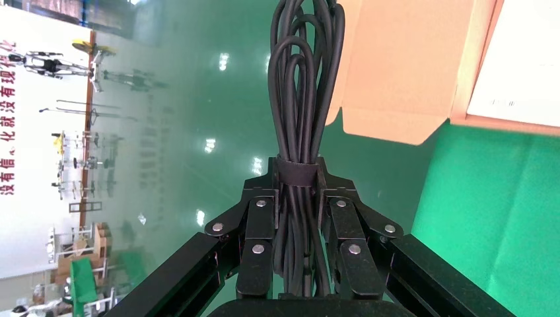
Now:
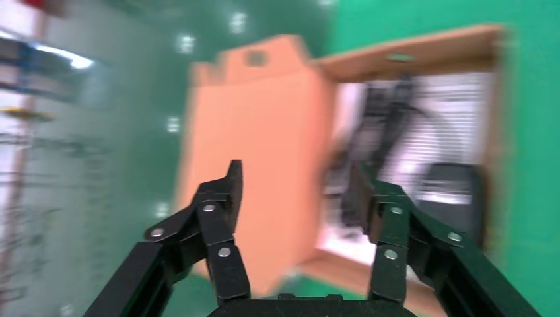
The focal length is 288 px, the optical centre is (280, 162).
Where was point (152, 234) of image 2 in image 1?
on the gripper
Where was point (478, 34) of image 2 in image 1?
out of view
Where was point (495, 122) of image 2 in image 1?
out of view
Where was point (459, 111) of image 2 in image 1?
out of view
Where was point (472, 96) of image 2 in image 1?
out of view
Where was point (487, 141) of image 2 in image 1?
out of view
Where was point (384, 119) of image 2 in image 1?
out of view
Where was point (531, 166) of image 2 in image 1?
out of view
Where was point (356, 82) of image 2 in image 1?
out of view
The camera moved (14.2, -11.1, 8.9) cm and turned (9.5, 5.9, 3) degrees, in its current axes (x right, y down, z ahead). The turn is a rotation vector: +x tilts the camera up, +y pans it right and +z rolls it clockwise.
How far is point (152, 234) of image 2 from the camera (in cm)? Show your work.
Same point in image 1: it moves with the camera, so can't triangulate
Estimated depth: about 10.3 cm
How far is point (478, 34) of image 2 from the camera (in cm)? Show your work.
Same point in image 1: out of view, so can't triangulate
Estimated depth: about 23.7 cm
